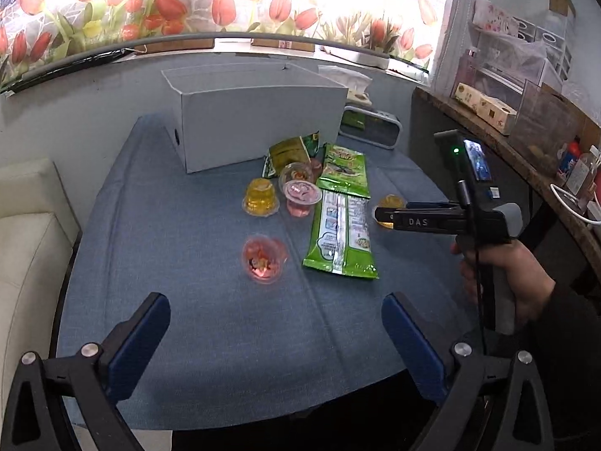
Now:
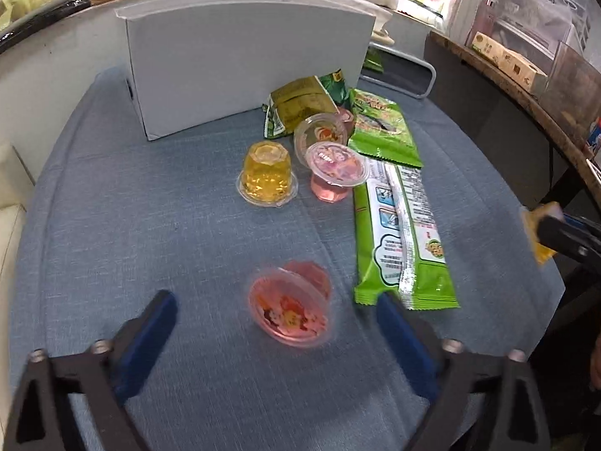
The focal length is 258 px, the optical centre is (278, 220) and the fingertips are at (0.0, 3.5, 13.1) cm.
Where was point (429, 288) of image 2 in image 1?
[354, 264]
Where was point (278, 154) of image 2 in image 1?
[267, 186]
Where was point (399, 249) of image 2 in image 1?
[335, 240]
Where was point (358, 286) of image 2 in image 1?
[305, 257]
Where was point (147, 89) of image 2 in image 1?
[191, 140]
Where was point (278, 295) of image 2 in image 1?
[256, 249]
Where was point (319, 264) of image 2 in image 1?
[285, 247]
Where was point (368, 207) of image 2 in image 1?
[319, 218]
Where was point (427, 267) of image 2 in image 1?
[354, 252]
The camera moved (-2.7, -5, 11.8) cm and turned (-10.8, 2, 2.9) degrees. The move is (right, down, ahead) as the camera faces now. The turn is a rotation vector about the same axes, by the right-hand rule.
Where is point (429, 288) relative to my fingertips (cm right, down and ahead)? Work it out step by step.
In image 1: (354, 264)
Lens distortion: too large to triangulate
Estimated depth ≈ 14.3 cm
Right of the camera ≈ 9.8 cm
Down from the camera ≈ 4.4 cm
Offset = (right, down, depth) − fingertips = (9.8, 4.4, 14.3) − (0.0, 3.5, 13.1) = (9.8, 0.9, 1.2) cm
Would closing now pinch that exact spot? no
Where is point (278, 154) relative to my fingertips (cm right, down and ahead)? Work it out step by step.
In image 1: (267, 186)
Lens distortion: small
Corrected for the turn = (267, 186) rotated by (10.8, -2, -2.9) degrees = (254, 135)
Shift in x = 254 − 278 = -24 px
Pixels from centre = 254 − 278 = -24 px
Depth = (focal length × move right − pixels from centre × move ahead) / shift = (258 × (-2.7) − (-24) × 11.8) / (-24) = (-696.6 − (-283.2)) / (-24) = -413.4 / (-24) = 17.2 cm
Right of the camera = (x − centre x) × depth / focal length = (278 − 278) × 17.2 / 258 = 0.0 cm
Down from the camera = (y − centre y) × depth / focal length = (154 − 220) × 17.2 / 258 = -4.4 cm
Offset = (right, down, depth) − fingertips = (0.0, -4.4, 17.2) − (0.0, 3.5, 13.1) = (0.0, -7.9, 4.1) cm
Would closing now pinch that exact spot? no
